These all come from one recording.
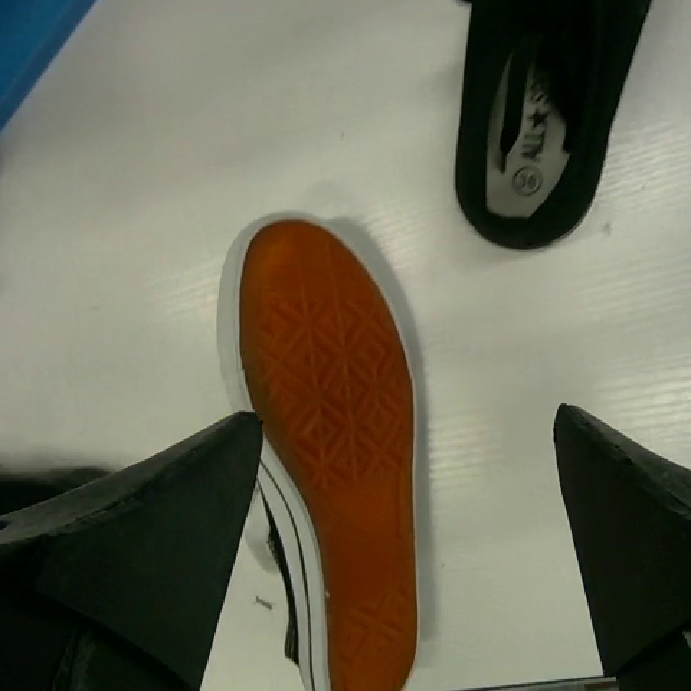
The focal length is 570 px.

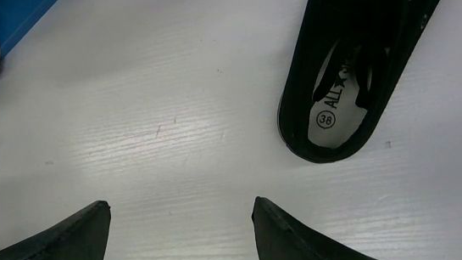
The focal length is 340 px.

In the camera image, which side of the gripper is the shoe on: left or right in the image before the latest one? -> right
